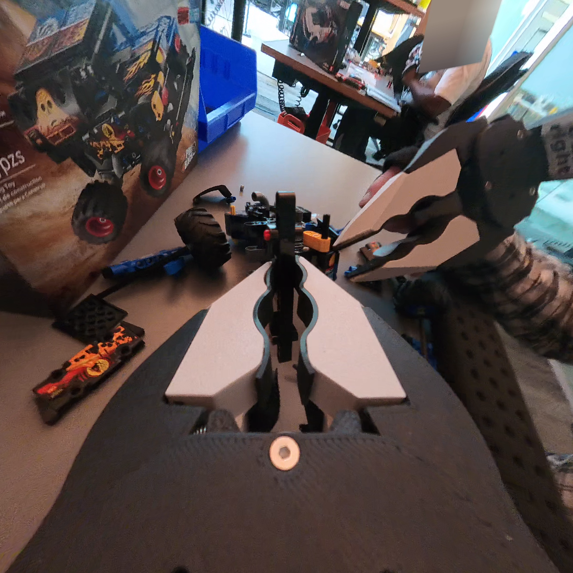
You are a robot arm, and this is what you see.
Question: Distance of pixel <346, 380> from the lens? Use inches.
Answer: 2.7 inches

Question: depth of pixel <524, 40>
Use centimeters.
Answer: 289.8 centimeters

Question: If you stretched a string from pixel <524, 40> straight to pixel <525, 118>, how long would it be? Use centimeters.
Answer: 88.9 centimeters

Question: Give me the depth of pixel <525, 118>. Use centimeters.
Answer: 299.8 centimeters

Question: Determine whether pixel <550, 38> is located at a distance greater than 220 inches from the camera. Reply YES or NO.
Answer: NO

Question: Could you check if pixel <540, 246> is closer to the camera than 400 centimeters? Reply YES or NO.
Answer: YES

